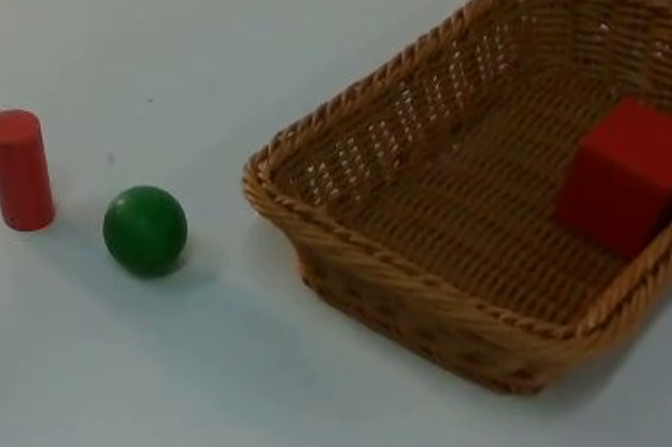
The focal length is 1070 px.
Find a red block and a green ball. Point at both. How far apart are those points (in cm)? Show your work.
Red block: pixel (632, 166), depth ≈ 51.4 cm
Green ball: pixel (144, 219), depth ≈ 53.5 cm
Offset in the image plane ≈ 23.3 cm
Depth offset = 53.5 - 51.4 = 2.1 cm
Distance = sqrt(offset in the image plane^2 + depth offset^2) = sqrt(23.3^2 + 2.1^2) = 23.4 cm
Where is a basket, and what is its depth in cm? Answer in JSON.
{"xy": [412, 191], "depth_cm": 58.6}
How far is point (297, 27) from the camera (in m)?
0.718
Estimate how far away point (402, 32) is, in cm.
71.1
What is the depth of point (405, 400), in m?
0.503
